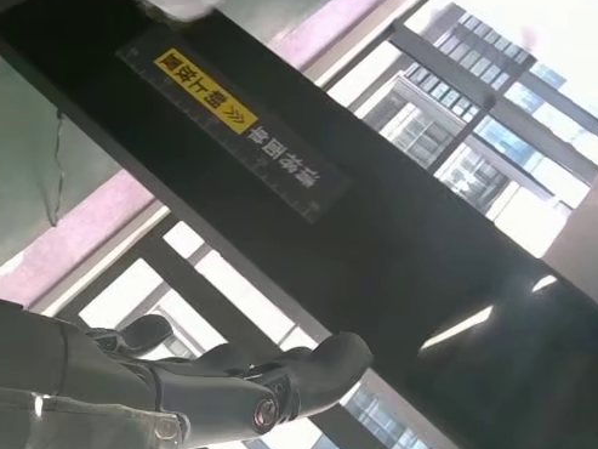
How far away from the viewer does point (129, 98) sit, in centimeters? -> Estimated at 36.7 cm.
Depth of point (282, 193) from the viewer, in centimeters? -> About 36.0 cm from the camera.
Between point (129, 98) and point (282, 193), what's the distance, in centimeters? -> 13.2 cm or so.
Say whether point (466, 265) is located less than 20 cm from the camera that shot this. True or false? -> false
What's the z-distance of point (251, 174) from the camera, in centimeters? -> Looks like 36.1 cm.
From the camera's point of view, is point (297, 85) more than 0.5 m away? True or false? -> false
